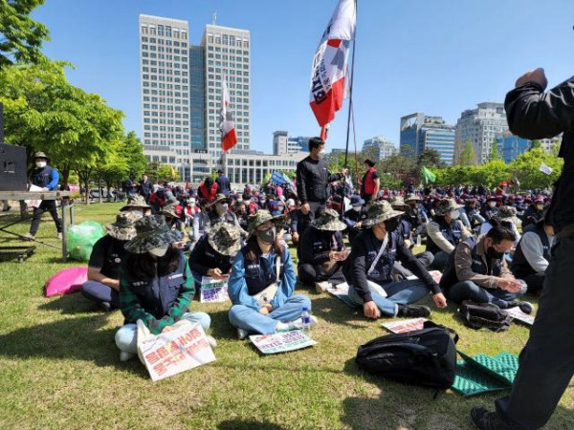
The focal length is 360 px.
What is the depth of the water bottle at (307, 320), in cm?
389.6
